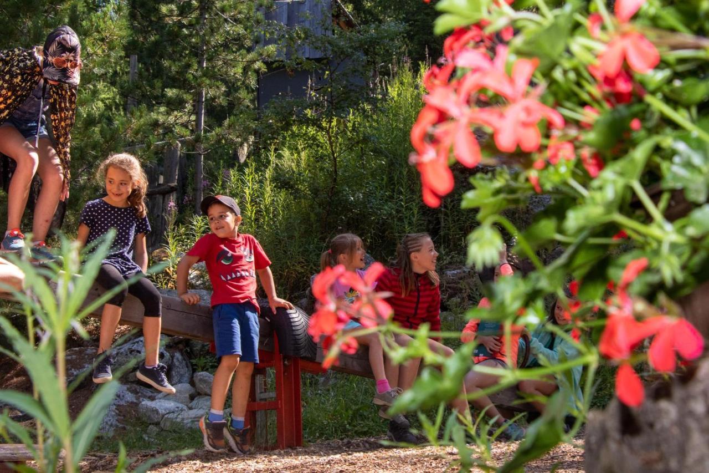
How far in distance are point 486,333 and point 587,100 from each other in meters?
0.34

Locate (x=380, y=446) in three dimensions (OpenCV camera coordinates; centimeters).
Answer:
(15, 123, 456)

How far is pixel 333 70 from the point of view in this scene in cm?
911

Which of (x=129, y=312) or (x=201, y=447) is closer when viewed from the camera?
(x=129, y=312)

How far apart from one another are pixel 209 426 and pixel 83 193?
135 inches

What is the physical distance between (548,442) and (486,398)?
12.3 feet

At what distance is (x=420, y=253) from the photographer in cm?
477

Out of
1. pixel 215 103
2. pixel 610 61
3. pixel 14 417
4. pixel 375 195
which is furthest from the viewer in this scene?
pixel 215 103

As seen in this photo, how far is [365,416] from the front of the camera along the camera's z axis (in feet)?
18.4

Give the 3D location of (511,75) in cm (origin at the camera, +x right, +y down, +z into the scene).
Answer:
(17, -18, 85)

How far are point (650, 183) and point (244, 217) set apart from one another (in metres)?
7.12

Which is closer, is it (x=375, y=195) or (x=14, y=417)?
(x=14, y=417)

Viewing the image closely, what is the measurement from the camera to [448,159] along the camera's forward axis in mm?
884

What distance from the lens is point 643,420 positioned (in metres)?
0.88

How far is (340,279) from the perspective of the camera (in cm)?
106

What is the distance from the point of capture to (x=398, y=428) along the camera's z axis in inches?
174

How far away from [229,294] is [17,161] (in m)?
1.33

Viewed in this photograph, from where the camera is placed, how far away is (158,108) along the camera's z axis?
10422 mm

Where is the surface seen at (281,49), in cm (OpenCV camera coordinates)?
(-91, -233, 966)

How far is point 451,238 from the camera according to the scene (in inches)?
318

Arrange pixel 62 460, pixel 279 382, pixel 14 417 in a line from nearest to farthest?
pixel 62 460 < pixel 279 382 < pixel 14 417

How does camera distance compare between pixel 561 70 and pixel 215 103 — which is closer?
pixel 561 70

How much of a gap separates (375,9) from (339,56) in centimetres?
592
